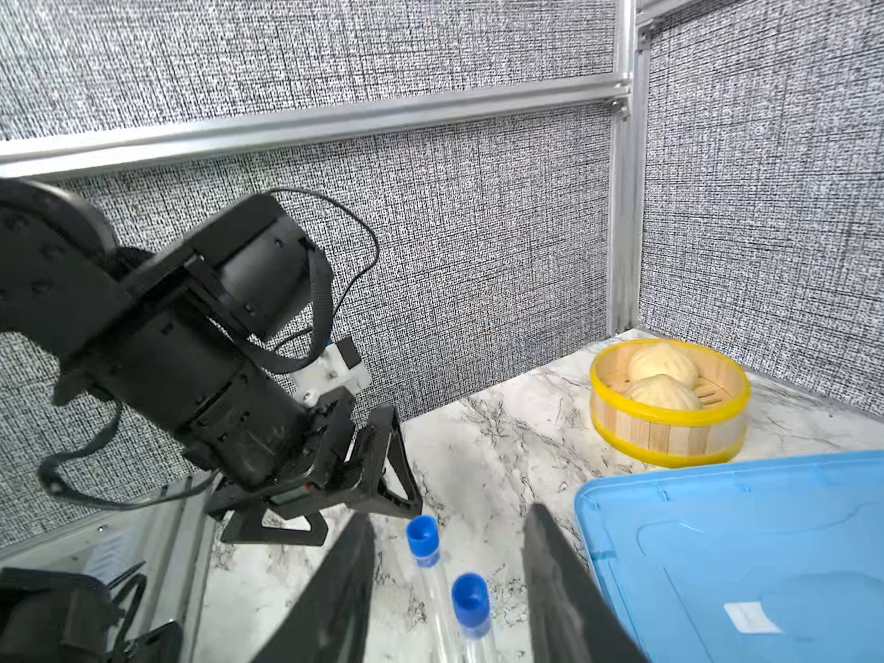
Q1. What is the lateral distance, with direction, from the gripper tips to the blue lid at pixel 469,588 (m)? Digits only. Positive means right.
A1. 0.013

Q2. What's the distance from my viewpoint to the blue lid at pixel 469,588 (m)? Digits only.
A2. 0.155

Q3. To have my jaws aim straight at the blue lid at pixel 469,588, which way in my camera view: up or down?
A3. down

